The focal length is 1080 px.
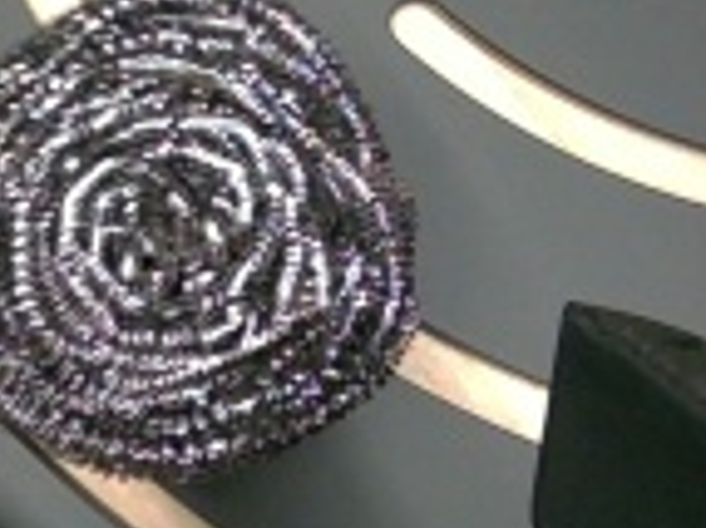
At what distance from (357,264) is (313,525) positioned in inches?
2.00

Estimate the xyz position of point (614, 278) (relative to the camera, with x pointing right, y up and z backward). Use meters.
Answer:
(0.036, -0.002, -0.167)

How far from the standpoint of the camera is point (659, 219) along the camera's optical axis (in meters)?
0.169

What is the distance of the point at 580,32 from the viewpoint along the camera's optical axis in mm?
171

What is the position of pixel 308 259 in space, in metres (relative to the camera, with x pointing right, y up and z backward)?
(-0.005, 0.001, -0.120)

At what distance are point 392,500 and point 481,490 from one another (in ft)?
0.041

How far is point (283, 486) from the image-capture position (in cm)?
15.6

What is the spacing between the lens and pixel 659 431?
3.56 inches

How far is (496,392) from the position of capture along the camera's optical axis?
16.2 centimetres

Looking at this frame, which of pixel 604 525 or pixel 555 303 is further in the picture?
pixel 555 303

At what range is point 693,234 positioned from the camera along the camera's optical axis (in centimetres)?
17.0

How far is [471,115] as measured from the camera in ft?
0.547

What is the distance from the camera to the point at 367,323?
4.86 inches

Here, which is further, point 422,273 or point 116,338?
point 422,273

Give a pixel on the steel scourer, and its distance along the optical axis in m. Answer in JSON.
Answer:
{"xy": [170, 259], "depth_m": 0.117}

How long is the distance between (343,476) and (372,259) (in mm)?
46

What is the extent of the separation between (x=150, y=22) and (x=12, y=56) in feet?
0.056
